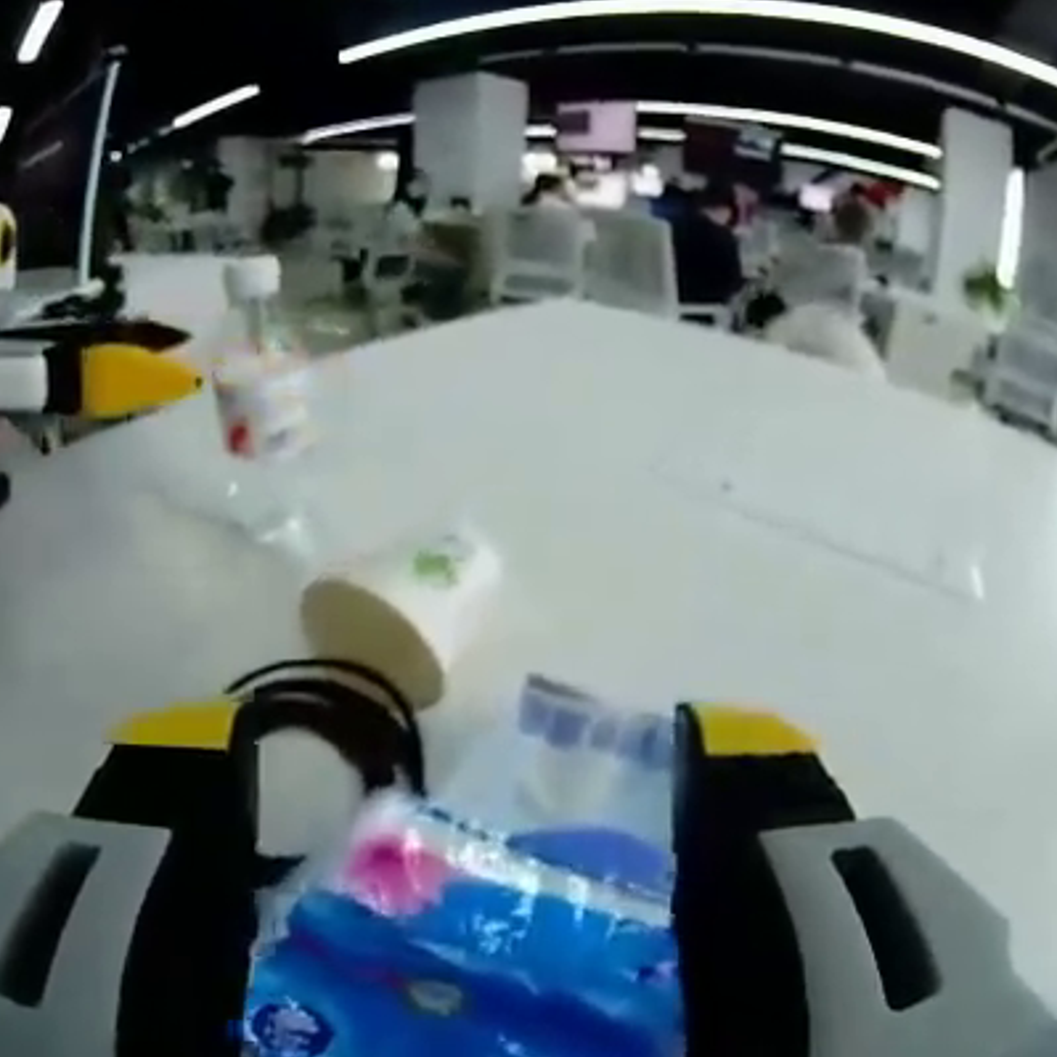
Which has the larger distance to the camera, the tipped cup or the blue tissue pack? Use a full sentence.
=> When the tipped cup and the blue tissue pack are compared by camera distance, the farther is the tipped cup.
Quick check: the tipped cup wider than 1 inch?
=> yes
Estimate the camera's range to the table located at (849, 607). Use a full sentence.
=> The distance from the camera to the table is 11.1 inches.
